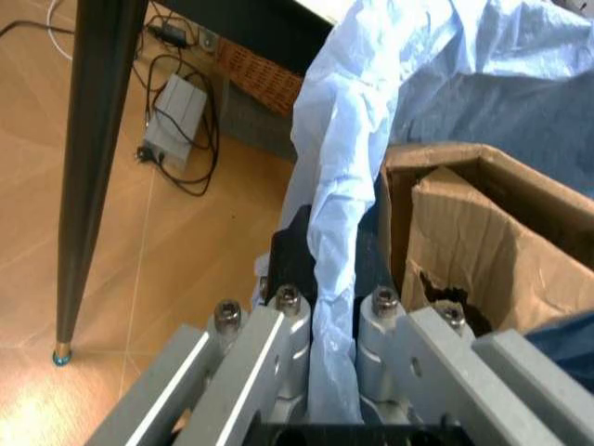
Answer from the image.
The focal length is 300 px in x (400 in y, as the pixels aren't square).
Weighing pixel <148, 179> against pixel <66, 269> for camera distance, the nearer is pixel <66, 269>.
The range from the camera to pixel <231, 237> is 38 inches.
The estimated depth of pixel <135, 66> from the camera is 40 inches.
When pixel <104, 311> and pixel <251, 235> are compared by distance to the camera, the closer is pixel <104, 311>.
